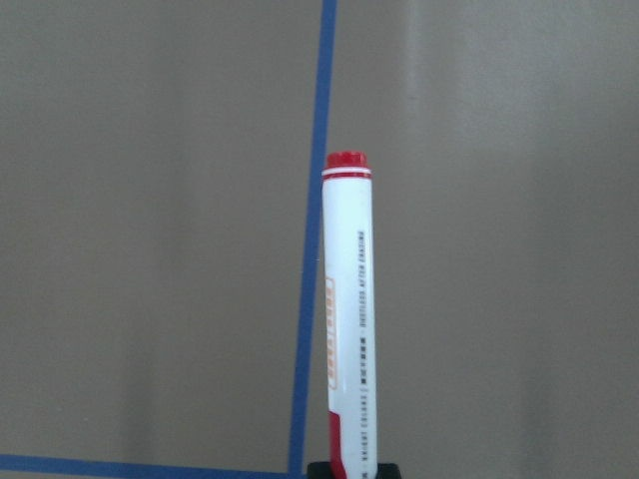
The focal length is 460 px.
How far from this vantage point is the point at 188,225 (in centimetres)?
30.7

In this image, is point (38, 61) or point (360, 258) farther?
point (38, 61)

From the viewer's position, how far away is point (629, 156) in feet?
1.088

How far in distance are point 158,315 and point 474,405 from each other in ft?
0.729

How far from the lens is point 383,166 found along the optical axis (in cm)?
31.9

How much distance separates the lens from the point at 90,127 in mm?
304

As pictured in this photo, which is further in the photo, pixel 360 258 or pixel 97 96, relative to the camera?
pixel 97 96

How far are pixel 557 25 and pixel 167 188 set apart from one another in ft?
0.975

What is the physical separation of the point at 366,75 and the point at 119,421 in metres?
0.283

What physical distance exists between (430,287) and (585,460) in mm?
165

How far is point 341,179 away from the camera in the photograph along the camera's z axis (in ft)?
0.422

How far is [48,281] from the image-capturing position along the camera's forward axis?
0.299m

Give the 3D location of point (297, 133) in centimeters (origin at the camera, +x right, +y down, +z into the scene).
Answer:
(-1.5, -7.3, 31.4)

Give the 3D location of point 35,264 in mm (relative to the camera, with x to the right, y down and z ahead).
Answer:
(-183, 15, 298)

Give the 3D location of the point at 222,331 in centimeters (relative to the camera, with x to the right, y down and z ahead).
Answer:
(-6.4, 6.0, 30.6)

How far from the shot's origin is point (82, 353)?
29.9 centimetres

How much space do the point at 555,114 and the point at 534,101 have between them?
18 mm

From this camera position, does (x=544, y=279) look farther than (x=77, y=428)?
Yes

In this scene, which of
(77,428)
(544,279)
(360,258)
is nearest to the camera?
(360,258)

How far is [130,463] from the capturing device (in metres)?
0.299

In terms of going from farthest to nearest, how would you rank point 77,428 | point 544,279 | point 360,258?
point 544,279, point 77,428, point 360,258

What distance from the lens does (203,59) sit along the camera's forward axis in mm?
311

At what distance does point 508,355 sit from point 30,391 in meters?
0.318
